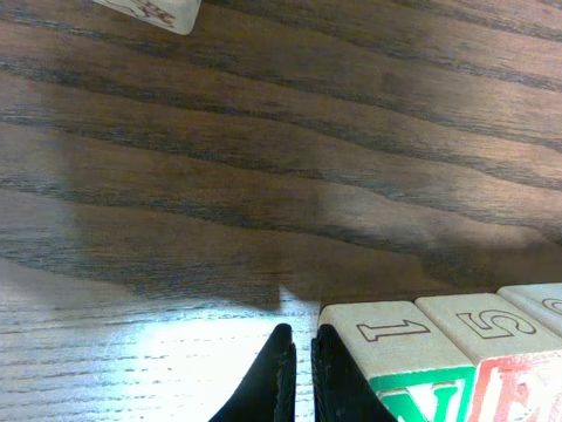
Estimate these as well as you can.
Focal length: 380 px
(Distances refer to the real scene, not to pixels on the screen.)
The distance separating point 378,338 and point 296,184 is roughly 0.043 meters.
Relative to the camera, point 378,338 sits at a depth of 0.093 meters.
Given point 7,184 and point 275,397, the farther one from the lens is point 7,184.
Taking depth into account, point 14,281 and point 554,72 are 0.149 meters apart.
